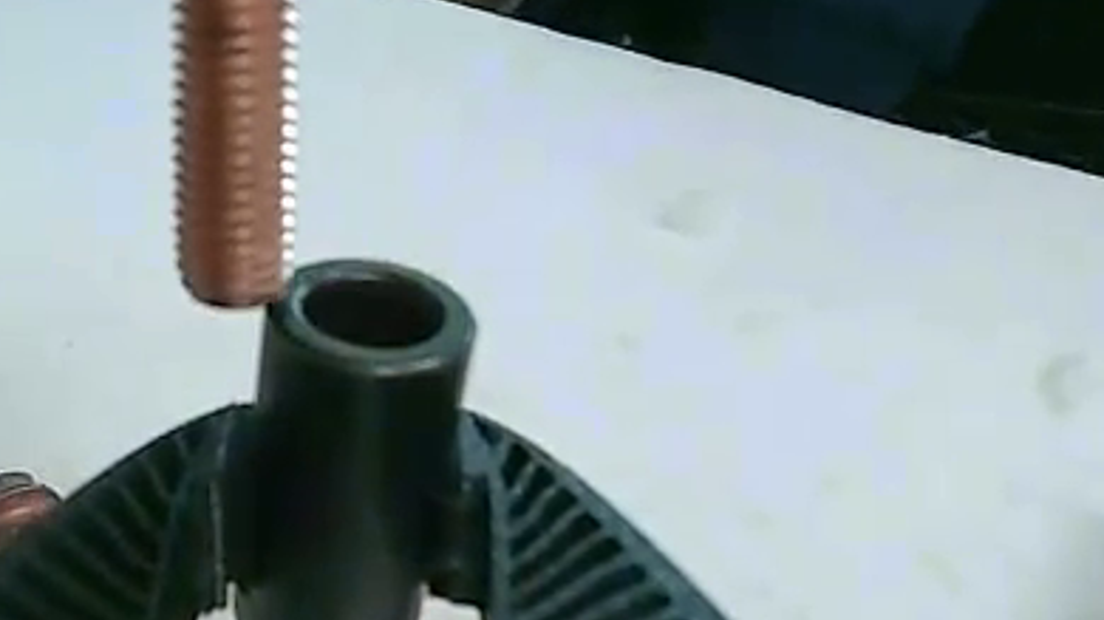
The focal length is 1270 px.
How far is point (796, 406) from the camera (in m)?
0.30
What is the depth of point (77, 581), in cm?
10.0
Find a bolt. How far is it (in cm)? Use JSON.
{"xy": [233, 94], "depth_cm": 9.8}
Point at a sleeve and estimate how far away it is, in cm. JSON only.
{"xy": [358, 360], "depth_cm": 11.4}
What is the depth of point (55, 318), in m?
0.32
